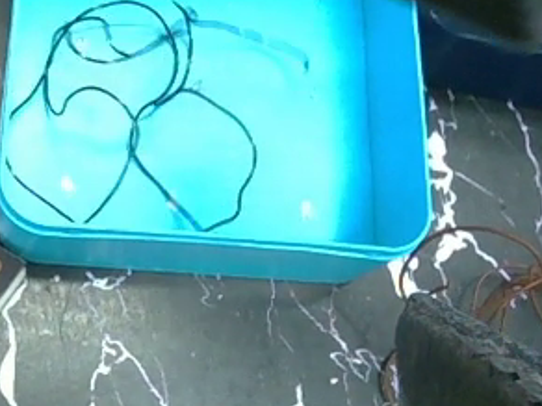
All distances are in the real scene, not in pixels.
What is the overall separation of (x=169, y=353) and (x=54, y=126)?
0.386 feet

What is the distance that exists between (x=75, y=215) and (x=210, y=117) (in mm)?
85

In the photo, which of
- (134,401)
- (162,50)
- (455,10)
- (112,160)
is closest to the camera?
(455,10)

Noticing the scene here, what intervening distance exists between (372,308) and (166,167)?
120 mm

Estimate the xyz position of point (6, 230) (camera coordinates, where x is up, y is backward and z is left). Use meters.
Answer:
(-0.011, -0.317, 0.108)

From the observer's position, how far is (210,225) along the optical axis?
37.9 cm

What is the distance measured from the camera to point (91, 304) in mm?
352

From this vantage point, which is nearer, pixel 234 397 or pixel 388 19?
pixel 234 397

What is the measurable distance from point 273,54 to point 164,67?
0.06 meters

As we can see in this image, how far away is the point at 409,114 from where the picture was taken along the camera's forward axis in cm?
37.6

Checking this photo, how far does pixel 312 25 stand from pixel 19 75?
0.512ft

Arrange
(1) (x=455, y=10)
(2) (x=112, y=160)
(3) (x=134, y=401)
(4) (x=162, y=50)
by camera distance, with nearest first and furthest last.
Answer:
1. (1) (x=455, y=10)
2. (3) (x=134, y=401)
3. (2) (x=112, y=160)
4. (4) (x=162, y=50)

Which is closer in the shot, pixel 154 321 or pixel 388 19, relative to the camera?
pixel 154 321

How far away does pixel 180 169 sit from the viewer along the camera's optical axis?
1.255 ft

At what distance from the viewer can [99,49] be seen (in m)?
0.39

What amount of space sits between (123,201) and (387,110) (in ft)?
0.44

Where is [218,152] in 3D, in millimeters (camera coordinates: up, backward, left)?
(24, -391, 27)

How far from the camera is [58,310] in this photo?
0.35 metres

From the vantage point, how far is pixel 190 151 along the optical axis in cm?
38.7

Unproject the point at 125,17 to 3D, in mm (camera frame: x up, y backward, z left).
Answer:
(93, -396, 73)

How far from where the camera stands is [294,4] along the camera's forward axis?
1.408ft

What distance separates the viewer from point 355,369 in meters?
0.39

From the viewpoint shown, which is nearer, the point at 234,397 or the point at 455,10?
the point at 455,10
